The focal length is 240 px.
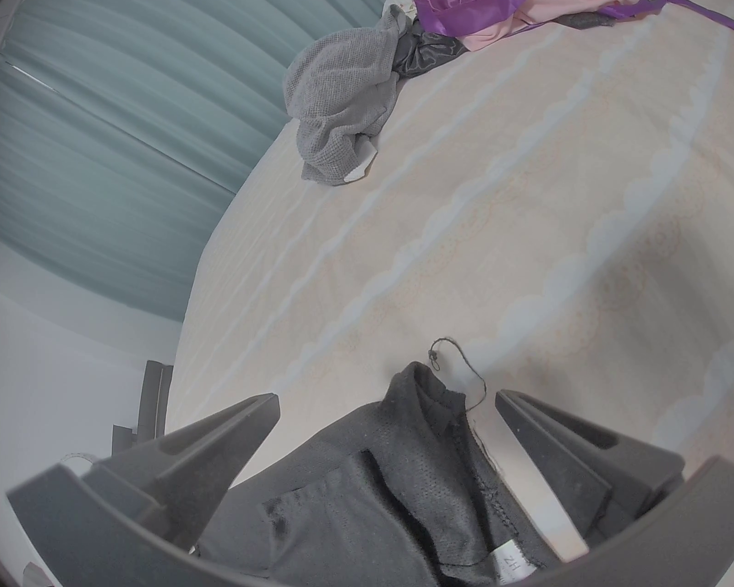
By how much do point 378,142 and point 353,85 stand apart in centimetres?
7.9

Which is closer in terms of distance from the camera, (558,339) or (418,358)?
(558,339)

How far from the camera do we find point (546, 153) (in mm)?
100

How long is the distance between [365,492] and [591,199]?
178 millimetres

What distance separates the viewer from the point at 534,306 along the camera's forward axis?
90 mm

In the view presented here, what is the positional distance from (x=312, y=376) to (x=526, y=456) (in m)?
0.149

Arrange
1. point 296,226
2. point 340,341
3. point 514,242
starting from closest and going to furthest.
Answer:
point 514,242 → point 340,341 → point 296,226

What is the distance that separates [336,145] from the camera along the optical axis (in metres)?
0.203

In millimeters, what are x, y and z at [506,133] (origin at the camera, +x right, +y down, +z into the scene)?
(92, -106, 122)

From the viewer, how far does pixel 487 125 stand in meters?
0.136

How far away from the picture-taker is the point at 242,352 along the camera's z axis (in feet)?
0.961

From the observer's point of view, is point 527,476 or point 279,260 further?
point 279,260

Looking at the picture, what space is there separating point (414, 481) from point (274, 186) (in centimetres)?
56.1

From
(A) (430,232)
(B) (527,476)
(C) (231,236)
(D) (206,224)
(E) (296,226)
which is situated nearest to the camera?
(B) (527,476)

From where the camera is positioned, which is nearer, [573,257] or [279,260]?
[573,257]

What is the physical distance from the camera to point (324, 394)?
0.535 ft

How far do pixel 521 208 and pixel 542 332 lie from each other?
0.215 ft

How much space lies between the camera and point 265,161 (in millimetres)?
805

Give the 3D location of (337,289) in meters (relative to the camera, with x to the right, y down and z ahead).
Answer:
(-0.023, -0.003, 0.190)

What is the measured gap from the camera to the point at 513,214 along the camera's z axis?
0.107m

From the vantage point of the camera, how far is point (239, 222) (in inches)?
24.90

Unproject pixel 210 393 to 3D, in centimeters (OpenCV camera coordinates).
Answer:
(-26.9, 17.3, 35.2)

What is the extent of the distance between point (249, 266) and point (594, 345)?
0.439 m
